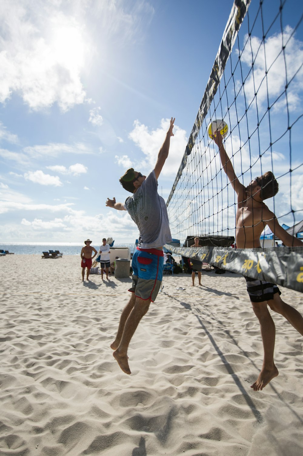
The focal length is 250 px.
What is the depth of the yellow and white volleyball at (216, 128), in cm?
274.0
